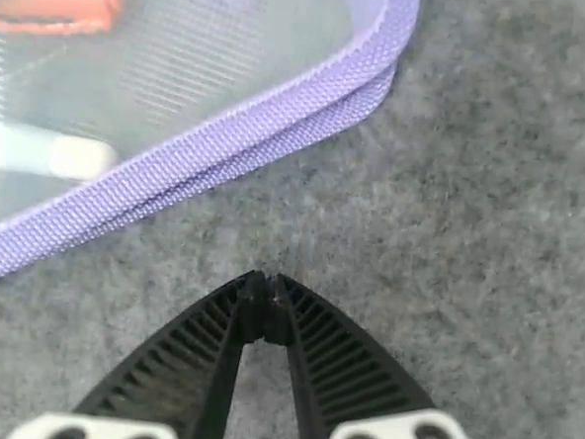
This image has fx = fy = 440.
what depth is the spot at pixel (167, 143) at
A rough figure will do.
Answer: 12 centimeters
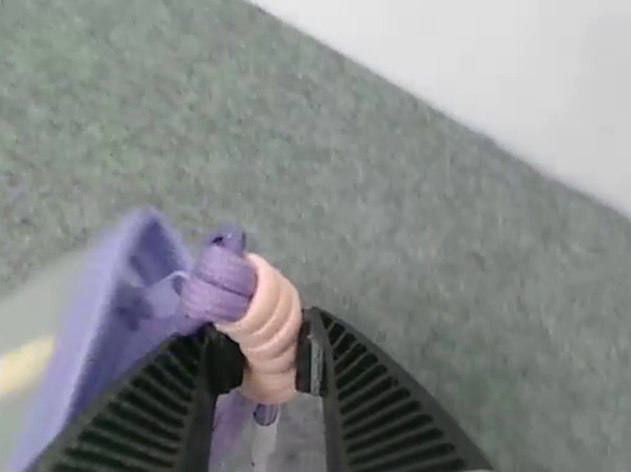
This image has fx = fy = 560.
what depth is the spot at pixel (626, 270) at
A rough figure will do.
Answer: 39 centimeters
